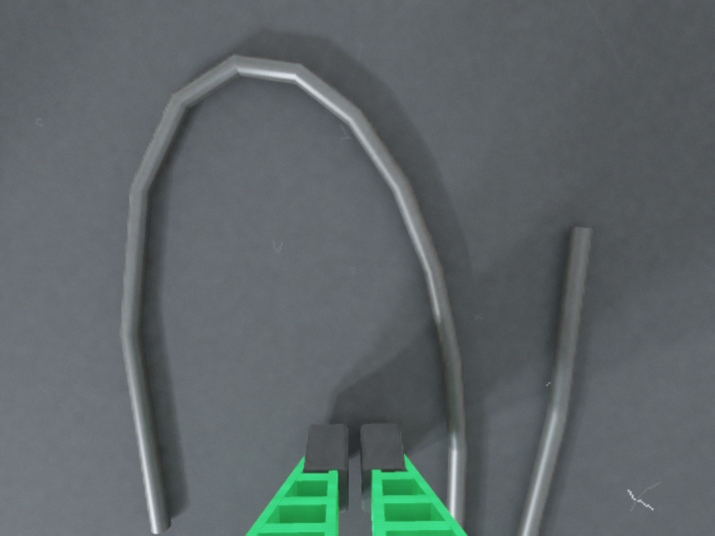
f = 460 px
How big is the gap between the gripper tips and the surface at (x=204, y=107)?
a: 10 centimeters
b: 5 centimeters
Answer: a
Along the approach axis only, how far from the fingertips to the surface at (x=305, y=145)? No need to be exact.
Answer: 2 centimeters
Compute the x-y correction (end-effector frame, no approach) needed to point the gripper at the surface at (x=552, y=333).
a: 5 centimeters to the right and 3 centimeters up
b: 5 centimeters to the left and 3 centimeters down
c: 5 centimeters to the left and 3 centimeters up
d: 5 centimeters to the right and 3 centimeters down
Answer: a
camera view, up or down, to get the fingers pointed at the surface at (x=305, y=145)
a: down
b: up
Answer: b
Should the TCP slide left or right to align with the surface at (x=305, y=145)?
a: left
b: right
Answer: a
